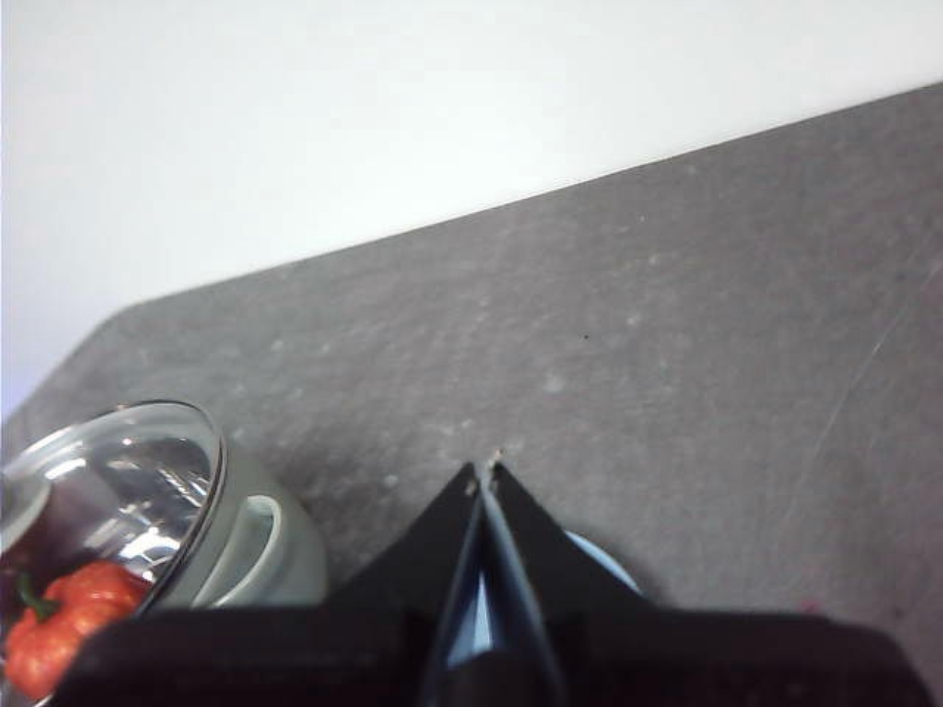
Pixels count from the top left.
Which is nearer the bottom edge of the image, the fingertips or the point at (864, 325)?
The fingertips are nearer the bottom of the image than the point at (864, 325).
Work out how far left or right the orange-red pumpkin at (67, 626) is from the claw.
Approximately 22.5 centimetres to the left.
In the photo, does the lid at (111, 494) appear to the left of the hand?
Yep
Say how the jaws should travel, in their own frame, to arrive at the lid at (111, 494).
You'd move 25.3 centimetres to the left, 18.3 centimetres down and 27.4 centimetres forward.
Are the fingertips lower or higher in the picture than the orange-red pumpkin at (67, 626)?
The fingertips are higher in the picture.
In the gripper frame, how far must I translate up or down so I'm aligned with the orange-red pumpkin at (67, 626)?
Go 19.7 centimetres down.
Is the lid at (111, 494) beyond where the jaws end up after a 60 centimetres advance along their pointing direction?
Nope
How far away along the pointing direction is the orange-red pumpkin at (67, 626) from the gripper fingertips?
Around 16.6 centimetres to go.
